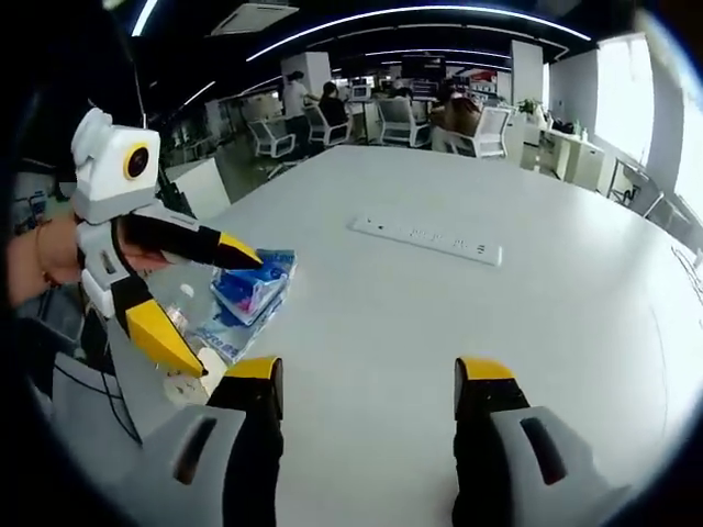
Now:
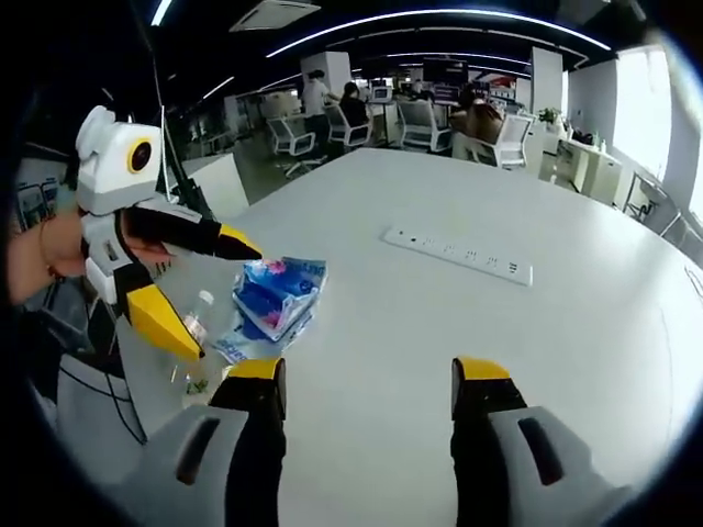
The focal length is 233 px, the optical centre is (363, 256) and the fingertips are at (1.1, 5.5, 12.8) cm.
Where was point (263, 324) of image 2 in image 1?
[237, 311]
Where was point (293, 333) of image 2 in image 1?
[264, 317]
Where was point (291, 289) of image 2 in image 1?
[262, 276]
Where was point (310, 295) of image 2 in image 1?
[279, 281]
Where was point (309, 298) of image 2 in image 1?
[278, 283]
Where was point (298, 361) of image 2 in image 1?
[281, 351]
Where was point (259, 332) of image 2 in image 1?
[234, 318]
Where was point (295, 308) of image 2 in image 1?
[266, 294]
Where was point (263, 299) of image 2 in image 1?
[237, 288]
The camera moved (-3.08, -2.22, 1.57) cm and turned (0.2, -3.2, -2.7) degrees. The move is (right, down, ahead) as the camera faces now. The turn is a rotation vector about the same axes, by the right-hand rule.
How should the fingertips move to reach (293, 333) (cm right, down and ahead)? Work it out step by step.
Match in image 1: (264, 317)
Lens distortion: small
Corrected for the turn = (264, 317) rotated by (-0.2, 3.2, 2.7) degrees = (276, 312)
Parallax in y = 312 − 333 = -21 px
Pixels from centre = 312 − 256 = 56 px
Depth = (focal length × move down − pixels from centre × move ahead) / parallax = (233 × (-2.22) − 56 × 1.57) / (-21) = (-517.26 − 87.92) / (-21) = -605.18 / (-21) = 28.8 cm
Right of the camera ≈ -9.3 cm
Down from the camera ≈ 10.3 cm
From the fingertips = (right, down, depth) − fingertips = (-9.3, 10.3, 28.8) − (1.1, 5.5, 12.8) = (-10.4, 4.8, 16.0) cm
Between the fingers? no
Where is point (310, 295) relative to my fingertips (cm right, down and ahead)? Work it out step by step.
Match in image 1: (279, 281)
Lens distortion: too large to triangulate
Depth by eye ≈ 31.8 cm
Right of the camera ≈ -7.5 cm
Down from the camera ≈ 5.6 cm
From the fingertips = (right, down, depth) − fingertips = (-7.5, 5.6, 31.8) − (1.1, 5.5, 12.8) = (-8.6, 0.1, 19.0) cm
Between the fingers? no
